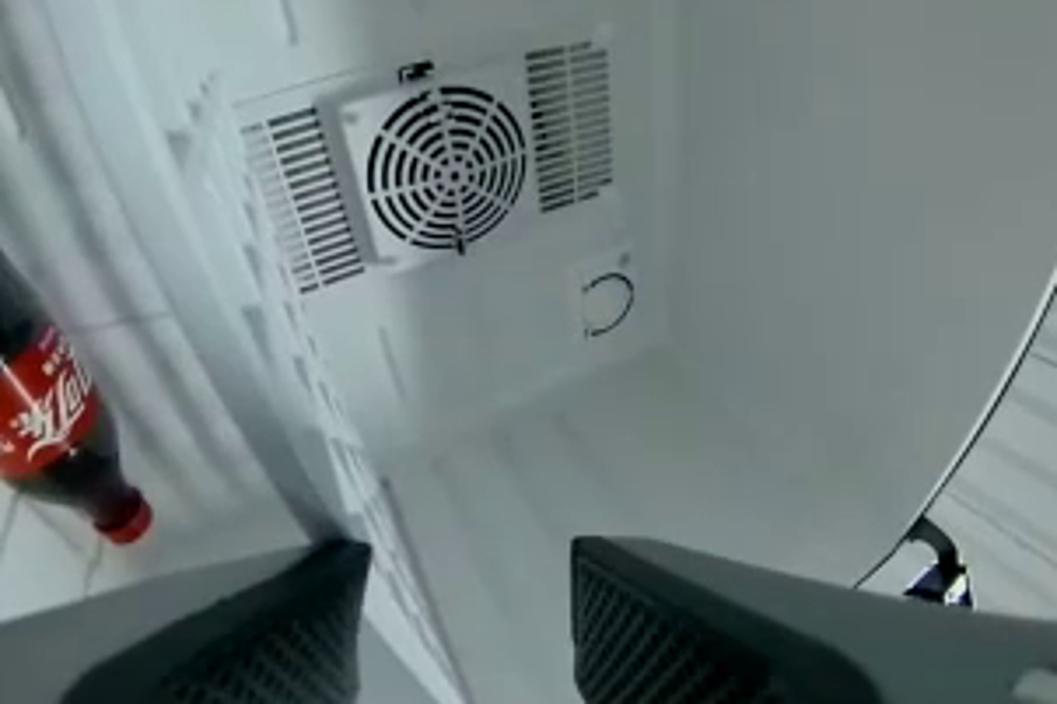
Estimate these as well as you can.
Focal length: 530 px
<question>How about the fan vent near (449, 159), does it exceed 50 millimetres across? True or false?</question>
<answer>True</answer>
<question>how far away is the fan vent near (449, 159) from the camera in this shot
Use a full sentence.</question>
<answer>The distance between the camera and the fan vent near (449, 159) comes out to 250 millimetres.</answer>
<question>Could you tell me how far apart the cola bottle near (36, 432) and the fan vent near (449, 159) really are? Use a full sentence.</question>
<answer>Taking depth into account, the cola bottle near (36, 432) and the fan vent near (449, 159) are 220 millimetres apart.</answer>
